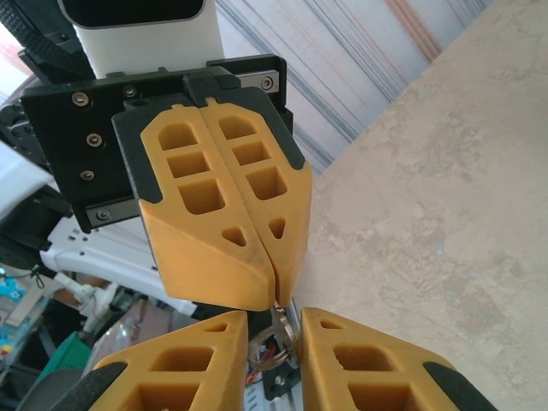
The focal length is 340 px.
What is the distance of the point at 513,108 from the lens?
0.422 meters

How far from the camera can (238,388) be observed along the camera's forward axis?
77mm

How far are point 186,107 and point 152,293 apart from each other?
1.175ft

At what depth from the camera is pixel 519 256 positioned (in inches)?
12.60

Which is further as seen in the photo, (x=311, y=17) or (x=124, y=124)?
(x=311, y=17)

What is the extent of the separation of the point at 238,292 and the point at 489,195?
1.276 ft

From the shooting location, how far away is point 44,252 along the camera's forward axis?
38.7 cm

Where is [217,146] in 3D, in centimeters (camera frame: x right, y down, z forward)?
(-1.6, -1.7, 10.0)

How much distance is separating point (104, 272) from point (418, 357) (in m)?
0.421

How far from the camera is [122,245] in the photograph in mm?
424

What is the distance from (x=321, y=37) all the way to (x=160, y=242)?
0.643 meters

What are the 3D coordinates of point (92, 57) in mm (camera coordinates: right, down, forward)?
(-63, -51, 117)

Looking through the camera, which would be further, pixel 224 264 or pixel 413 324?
pixel 413 324

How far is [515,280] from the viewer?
1.019 feet

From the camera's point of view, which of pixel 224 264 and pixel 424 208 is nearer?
pixel 224 264

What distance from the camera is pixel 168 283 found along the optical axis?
0.320 ft

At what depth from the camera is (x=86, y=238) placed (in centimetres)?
41.1
